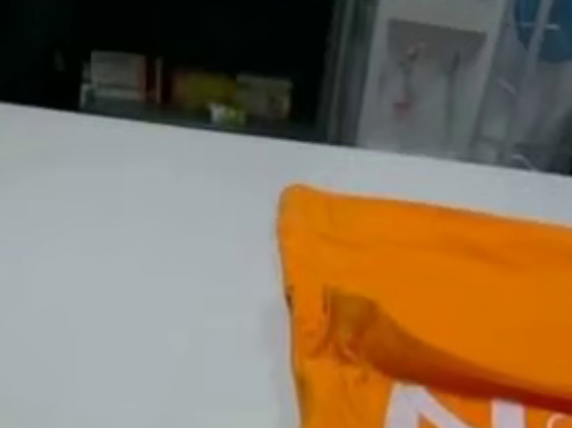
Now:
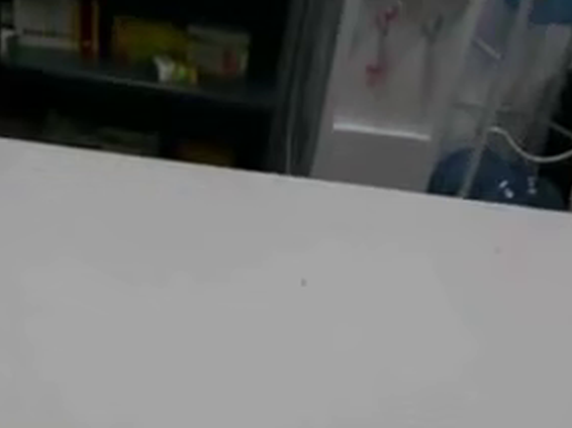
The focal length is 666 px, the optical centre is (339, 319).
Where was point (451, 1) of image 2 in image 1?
[466, 41]
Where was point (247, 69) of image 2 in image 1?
[290, 111]
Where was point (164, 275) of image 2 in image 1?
[201, 185]
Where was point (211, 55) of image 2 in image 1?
[257, 100]
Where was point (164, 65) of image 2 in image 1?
[216, 109]
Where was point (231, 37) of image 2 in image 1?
[274, 83]
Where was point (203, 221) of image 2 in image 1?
[229, 161]
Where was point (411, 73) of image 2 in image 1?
[434, 107]
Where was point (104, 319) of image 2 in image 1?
[160, 202]
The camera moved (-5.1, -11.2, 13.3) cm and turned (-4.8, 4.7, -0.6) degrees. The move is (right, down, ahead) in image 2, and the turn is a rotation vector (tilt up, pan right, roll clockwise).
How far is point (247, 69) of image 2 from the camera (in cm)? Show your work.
In image 1: (290, 111)
Lens distortion: small
Without the rotation = (290, 111) rotated by (4.8, -4.7, 0.6) degrees = (235, 45)
Disparity in y = 45 − 69 = -24 px
Pixels from centre = 45 − 319 = -274 px
Depth = (focal length × move down − pixels from centre × move ahead) ÷ disparity = (666 × (-11.2) − (-274) × 13.3) ÷ (-24) = (-7459.2 − (-3644.2)) ÷ (-24) = -3815 ÷ (-24) = 159.0 cm
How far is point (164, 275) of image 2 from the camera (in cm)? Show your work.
In image 1: (201, 185)
Lens distortion: small
Without the rotation = (201, 185) rotated by (4.8, -4.7, 0.6) degrees = (141, 120)
Disparity in y = 120 − 275 = -155 px
Pixels from centre = 120 − 319 = -199 px
Depth = (focal length × move down − pixels from centre × move ahead) ÷ disparity = (666 × (-11.2) − (-199) × 13.3) ÷ (-155) = (-7459.2 − (-2646.7)) ÷ (-155) = -4812.5 ÷ (-155) = 31.0 cm
